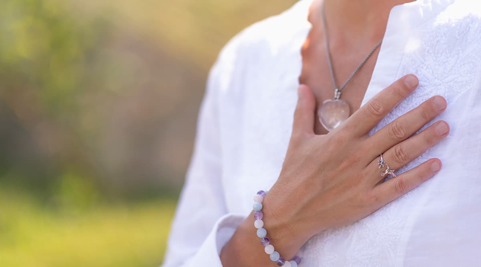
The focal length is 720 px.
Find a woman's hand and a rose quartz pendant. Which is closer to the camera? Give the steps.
Woman's hand: pixel (349, 164), depth ≈ 54.1 cm
Rose quartz pendant: pixel (332, 113), depth ≈ 59.7 cm
Compare the depths: 54.1 < 59.7
Closer to the camera: woman's hand
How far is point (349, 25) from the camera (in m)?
0.63
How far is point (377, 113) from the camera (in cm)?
53.4
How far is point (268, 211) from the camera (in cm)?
58.2
